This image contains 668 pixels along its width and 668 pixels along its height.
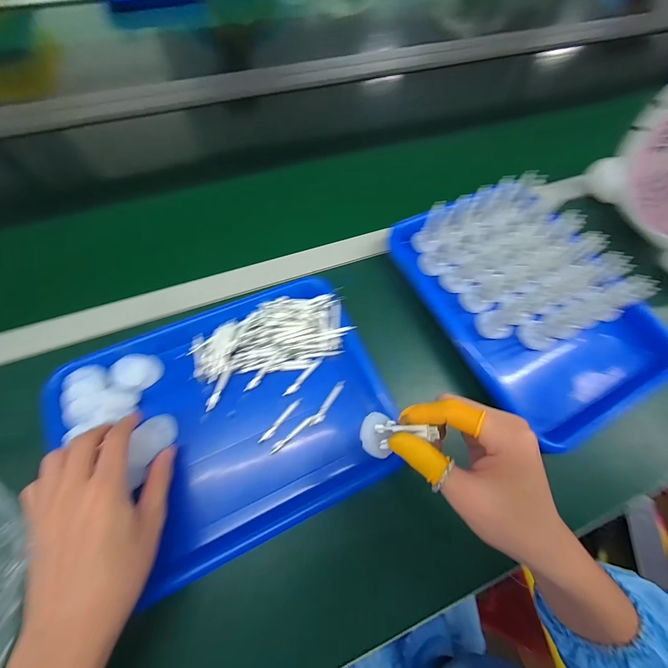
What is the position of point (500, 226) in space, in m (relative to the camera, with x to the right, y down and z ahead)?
(0.222, -0.144, 0.396)

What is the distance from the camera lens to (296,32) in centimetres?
111.3

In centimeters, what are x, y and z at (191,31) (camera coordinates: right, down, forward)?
(-47.6, -101.3, 99.5)

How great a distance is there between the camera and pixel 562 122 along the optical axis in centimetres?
55.6

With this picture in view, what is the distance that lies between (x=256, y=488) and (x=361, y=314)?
0.257 meters

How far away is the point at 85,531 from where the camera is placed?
214 mm

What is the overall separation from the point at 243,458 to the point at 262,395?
0.067 m

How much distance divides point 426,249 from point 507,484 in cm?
30.4

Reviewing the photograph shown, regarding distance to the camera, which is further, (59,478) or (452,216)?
(452,216)

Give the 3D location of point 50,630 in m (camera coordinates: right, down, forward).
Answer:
(-0.184, 0.193, 0.193)

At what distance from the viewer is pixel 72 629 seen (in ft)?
0.637

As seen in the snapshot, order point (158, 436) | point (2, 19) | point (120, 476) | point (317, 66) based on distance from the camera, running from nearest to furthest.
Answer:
point (120, 476)
point (158, 436)
point (317, 66)
point (2, 19)

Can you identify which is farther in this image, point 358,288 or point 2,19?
point 2,19

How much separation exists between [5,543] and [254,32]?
151.9 cm

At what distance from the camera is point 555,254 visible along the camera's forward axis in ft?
1.216

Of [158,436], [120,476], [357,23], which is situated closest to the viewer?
[120,476]

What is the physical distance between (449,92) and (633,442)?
2.429 ft

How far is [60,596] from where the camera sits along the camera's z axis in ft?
0.652

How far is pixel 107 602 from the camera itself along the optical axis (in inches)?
8.21

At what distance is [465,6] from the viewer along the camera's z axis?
3.404 ft

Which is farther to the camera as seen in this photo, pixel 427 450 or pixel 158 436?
pixel 158 436

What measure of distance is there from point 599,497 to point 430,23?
60.42 inches

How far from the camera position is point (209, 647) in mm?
290
